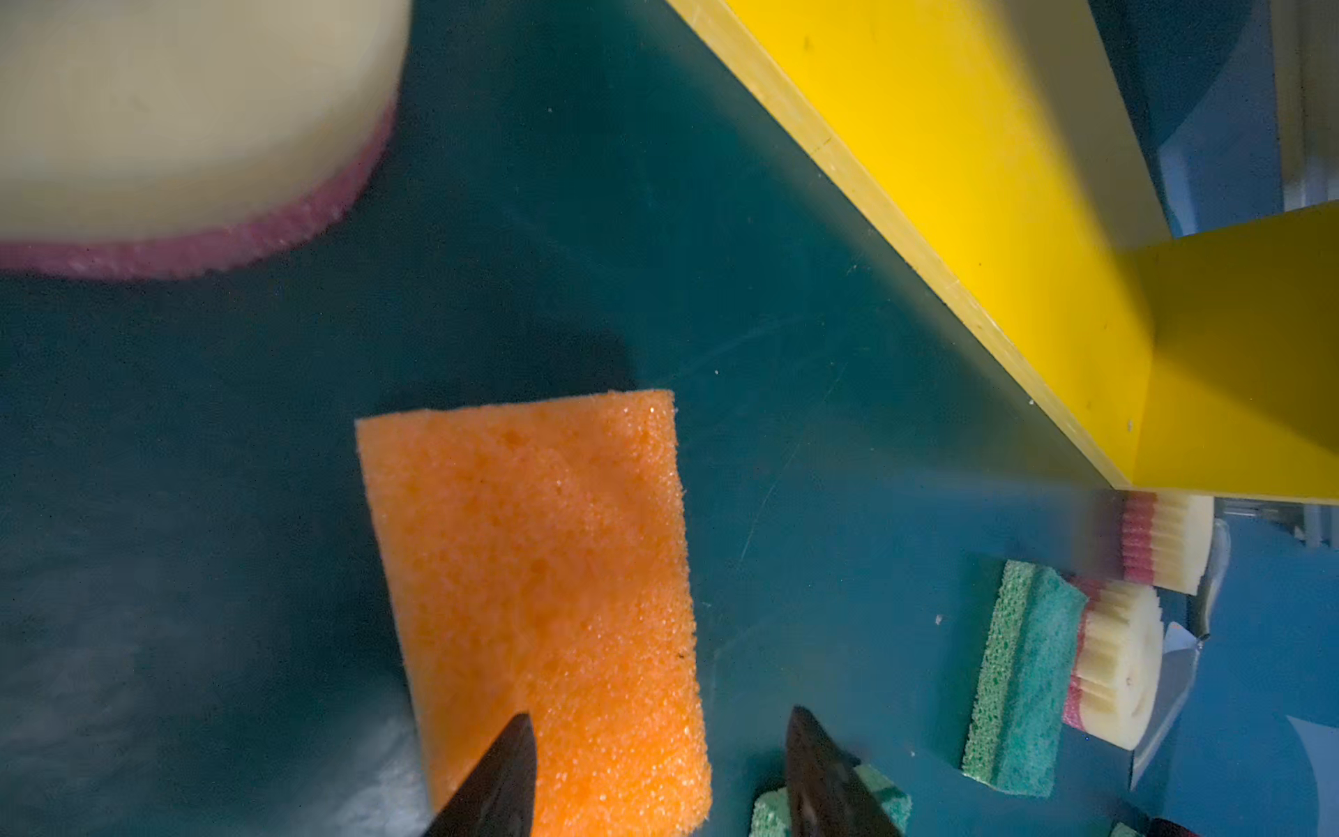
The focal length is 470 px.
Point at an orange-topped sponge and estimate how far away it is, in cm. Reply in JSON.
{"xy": [527, 501], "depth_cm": 10.6}
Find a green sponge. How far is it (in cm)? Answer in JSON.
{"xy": [1039, 605], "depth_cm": 25.3}
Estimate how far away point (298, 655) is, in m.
0.098
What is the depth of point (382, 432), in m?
0.096
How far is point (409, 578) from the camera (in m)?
0.098
